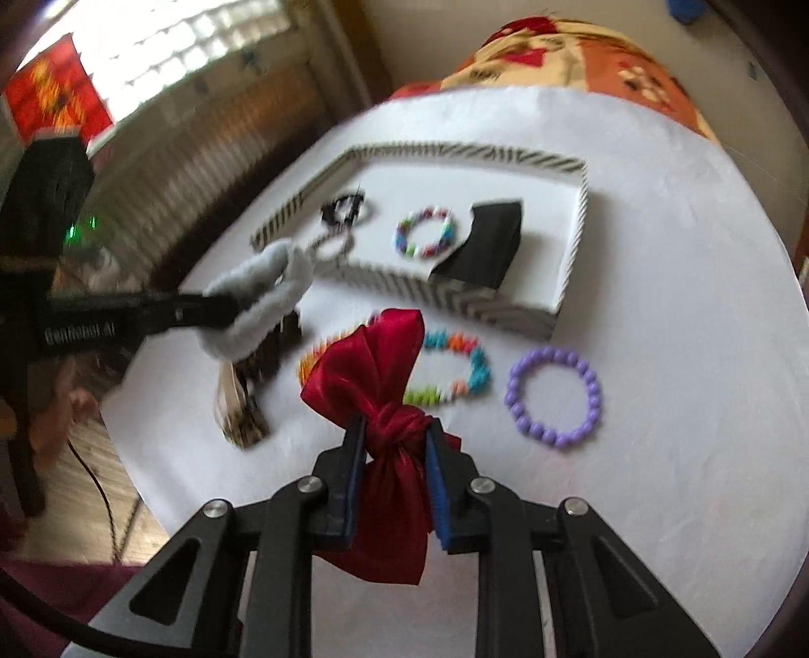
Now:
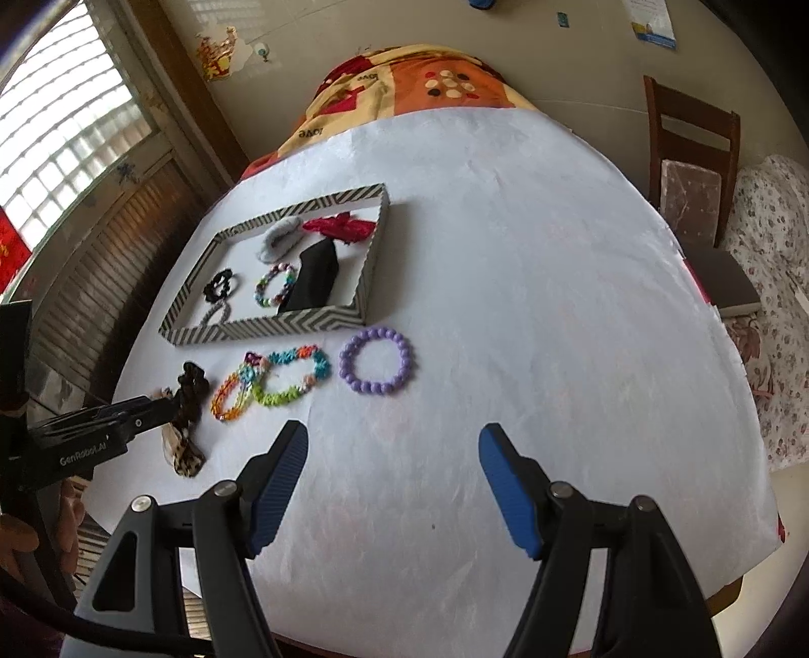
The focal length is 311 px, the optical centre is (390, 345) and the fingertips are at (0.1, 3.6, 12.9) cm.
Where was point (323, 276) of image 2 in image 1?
[506, 247]
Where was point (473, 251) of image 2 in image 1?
[673, 291]
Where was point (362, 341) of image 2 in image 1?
[542, 362]
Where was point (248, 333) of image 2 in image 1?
[376, 285]
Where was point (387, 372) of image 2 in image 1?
[564, 418]
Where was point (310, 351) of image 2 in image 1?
[469, 348]
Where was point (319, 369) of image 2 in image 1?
[479, 380]
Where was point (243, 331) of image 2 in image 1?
[371, 280]
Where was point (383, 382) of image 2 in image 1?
[559, 432]
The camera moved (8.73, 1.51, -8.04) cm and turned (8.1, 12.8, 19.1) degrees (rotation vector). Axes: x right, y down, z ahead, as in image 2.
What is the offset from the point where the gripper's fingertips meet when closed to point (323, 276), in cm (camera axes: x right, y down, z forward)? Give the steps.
Match in image 1: (506, 247)
Lens distortion: too large to triangulate
Depth ≈ 32.4 cm
Right of the camera ≈ -7.3 cm
Down from the camera ≈ -7.5 cm
Offset = (right, down, depth) - fingertips = (-7.3, -7.5, 32.4) - (0.1, 3.6, 12.9) = (-7.4, -11.1, 19.5) cm
Is that point where the fingertips would close? no
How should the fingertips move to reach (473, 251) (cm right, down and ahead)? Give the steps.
Match in image 1: (673, 291)
Lens distortion: too large to triangulate
Depth ≈ 31.9 cm
Right of the camera ≈ 9.0 cm
Down from the camera ≈ -10.2 cm
Offset = (right, down, depth) - fingertips = (9.0, -10.2, 31.9) - (0.1, 3.6, 12.9) = (8.9, -13.8, 19.0) cm
Is that point where the fingertips would close? no
